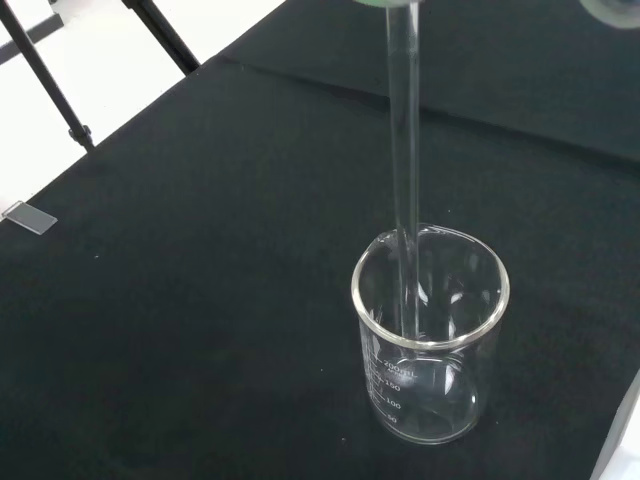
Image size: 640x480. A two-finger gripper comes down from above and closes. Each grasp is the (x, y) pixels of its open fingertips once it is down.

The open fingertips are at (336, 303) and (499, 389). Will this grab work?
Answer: Yes

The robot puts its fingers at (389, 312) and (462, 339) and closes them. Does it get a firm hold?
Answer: No

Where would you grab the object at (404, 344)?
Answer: [[334, 315], [528, 323]]

